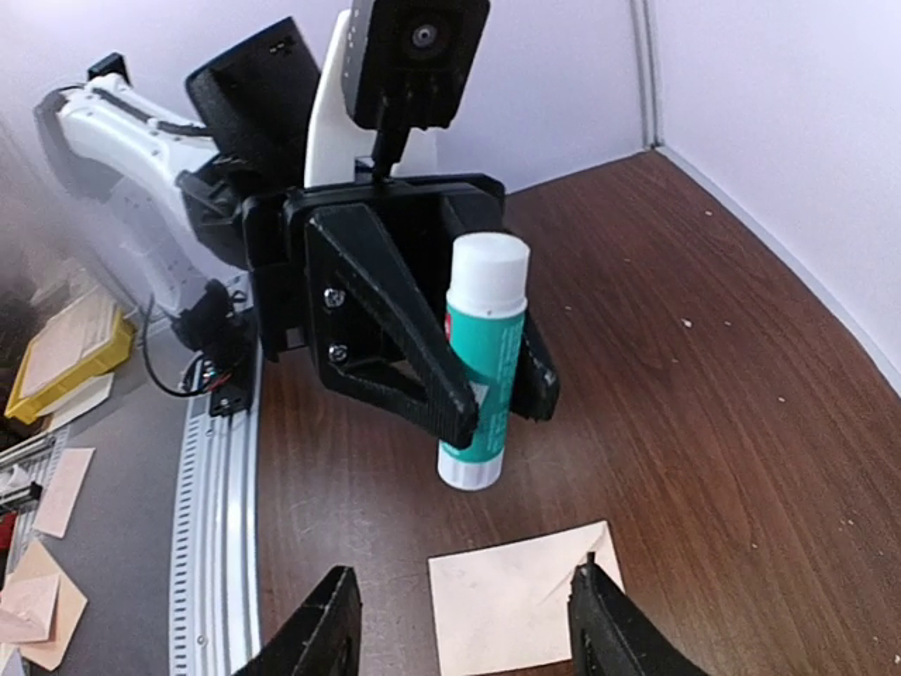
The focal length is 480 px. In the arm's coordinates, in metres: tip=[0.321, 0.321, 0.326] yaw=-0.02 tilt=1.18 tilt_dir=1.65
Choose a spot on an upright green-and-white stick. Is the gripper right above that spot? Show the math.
Upright green-and-white stick: at (484, 351)
Spot straight below the gripper: (557, 665)
Error right in the image ≈ 0.010 m (measured parallel to the ground, though from here the point appears left of the landing spot)
Error up in the image ≈ 0.051 m
Image right, in the arm's axes = (cos(yaw), sin(yaw)) = (cos(-0.02), sin(-0.02)) = (1.000, -0.020)
Image up, in the arm's axes = (-sin(yaw), cos(yaw)) = (0.020, 1.000)
Move = error right × image right + error up × image up = 0.010 × (1.000, -0.020) + 0.051 × (0.020, 1.000) = (0.011, 0.051) m
New position = tip + move = (0.321, 0.321) + (0.011, 0.051) = (0.332, 0.372) m
Distance to move = √(0.011² + 0.051²) = 0.052 m
Lined up (within 0.02 m)? 0.052 ≥ 0.02, so no
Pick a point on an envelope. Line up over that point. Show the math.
Envelope: at (520, 600)
Spot straight below the gripper: (557, 665)
Error right in the image ≈ -0.027 m
Error up in the image ≈ 0.059 m
Image right, in the arm's axes = (cos(yaw), sin(yaw)) = (cos(-0.02), sin(-0.02)) = (1.000, -0.020)
Image up, in the arm's axes = (-sin(yaw), cos(yaw)) = (0.020, 1.000)
Move = error right × image right + error up × image up = -0.027 × (1.000, -0.020) + 0.059 × (0.020, 1.000) = (-0.026, 0.060) m
New position = tip + move = (0.321, 0.321) + (-0.026, 0.060) = (0.295, 0.381) m
Distance to move = √((-0.026)² + 0.060²) = 0.065 m
Lined up before the move (within 0.02 m)? 0.065 ≥ 0.02, so no
